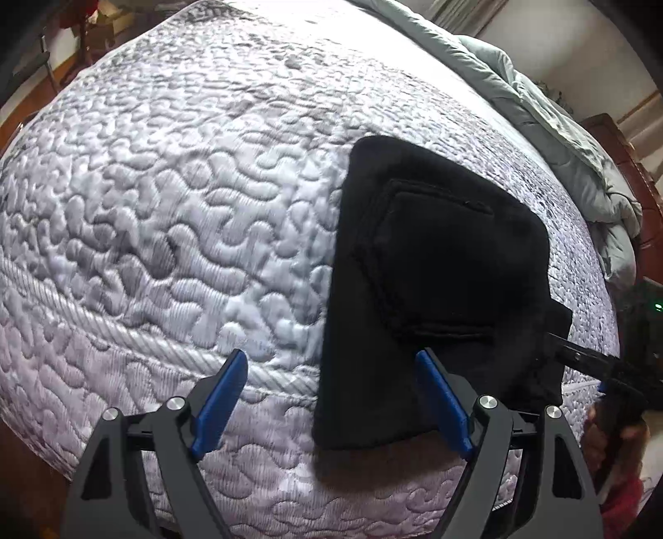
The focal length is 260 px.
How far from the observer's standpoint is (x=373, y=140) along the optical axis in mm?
167

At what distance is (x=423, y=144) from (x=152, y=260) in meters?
0.33

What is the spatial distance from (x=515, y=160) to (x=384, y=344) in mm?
639

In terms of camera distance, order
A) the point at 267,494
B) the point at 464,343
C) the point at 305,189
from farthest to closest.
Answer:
the point at 305,189 > the point at 464,343 > the point at 267,494

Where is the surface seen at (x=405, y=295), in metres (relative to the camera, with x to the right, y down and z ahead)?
(0.043, 0.008, 0.142)

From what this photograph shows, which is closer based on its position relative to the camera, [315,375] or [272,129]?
[315,375]

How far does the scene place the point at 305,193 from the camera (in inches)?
7.16

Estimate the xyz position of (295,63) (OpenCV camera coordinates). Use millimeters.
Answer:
(-50, -305, 256)

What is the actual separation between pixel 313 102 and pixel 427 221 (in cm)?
19.1

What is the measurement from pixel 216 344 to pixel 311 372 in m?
0.06

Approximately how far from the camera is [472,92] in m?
0.61

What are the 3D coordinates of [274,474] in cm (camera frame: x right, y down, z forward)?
(-3.4, 11.7, 11.9)

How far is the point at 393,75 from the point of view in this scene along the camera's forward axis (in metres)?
0.38

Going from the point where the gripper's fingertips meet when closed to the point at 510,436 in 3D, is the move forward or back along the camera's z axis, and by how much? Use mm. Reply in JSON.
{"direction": "back", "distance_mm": 80}

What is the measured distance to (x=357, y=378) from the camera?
12.8 centimetres

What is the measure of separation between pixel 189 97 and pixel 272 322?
0.24 metres

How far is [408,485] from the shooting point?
14.2cm

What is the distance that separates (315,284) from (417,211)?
8.2cm

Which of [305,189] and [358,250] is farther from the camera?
[305,189]

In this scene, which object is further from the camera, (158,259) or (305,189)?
(305,189)

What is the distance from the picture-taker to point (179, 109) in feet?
0.56

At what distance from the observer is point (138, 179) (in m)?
0.14

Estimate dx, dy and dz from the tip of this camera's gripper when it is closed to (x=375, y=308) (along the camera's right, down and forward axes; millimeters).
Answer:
(25, -20, 11)

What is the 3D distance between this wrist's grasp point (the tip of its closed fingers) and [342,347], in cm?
0.7

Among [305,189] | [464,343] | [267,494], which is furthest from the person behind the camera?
[305,189]

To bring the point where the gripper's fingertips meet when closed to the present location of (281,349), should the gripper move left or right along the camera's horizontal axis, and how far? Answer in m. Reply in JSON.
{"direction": "left", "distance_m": 0.030}

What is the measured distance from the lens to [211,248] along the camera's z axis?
149 millimetres
